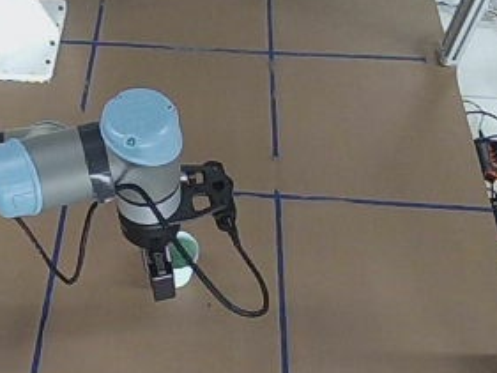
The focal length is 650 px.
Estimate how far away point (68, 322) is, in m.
1.089
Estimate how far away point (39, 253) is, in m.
1.162
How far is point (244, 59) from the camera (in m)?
1.451
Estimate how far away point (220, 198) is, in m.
0.748
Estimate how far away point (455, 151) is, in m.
1.301
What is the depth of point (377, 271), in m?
1.147
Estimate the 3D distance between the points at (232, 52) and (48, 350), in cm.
78.8
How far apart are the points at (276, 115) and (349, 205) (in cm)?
25.3
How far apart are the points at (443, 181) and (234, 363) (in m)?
0.564
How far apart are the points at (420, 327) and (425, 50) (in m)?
0.689
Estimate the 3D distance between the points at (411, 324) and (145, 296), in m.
0.445
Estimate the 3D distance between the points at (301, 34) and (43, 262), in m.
0.808
